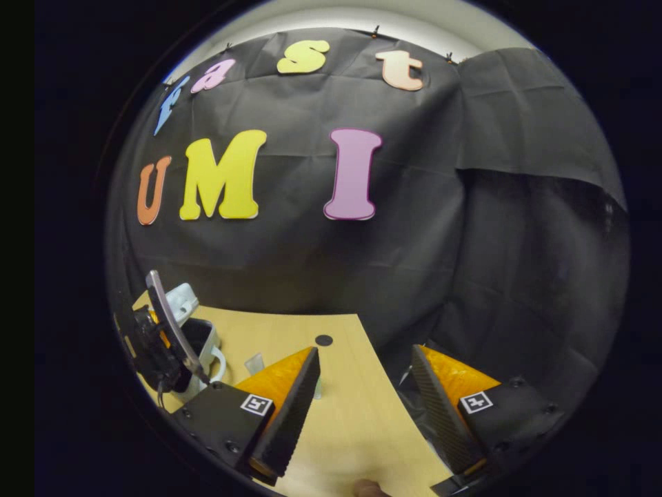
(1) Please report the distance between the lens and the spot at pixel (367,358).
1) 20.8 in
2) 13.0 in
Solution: 1) 20.8 in
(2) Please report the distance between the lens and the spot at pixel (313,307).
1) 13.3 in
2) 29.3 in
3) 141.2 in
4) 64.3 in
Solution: 2) 29.3 in
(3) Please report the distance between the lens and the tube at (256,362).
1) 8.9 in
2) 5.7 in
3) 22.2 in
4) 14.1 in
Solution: 4) 14.1 in
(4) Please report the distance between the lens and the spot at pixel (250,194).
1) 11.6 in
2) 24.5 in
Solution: 2) 24.5 in
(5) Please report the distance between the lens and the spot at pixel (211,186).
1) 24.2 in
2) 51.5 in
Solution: 1) 24.2 in
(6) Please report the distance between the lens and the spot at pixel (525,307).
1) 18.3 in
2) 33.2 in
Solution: 1) 18.3 in
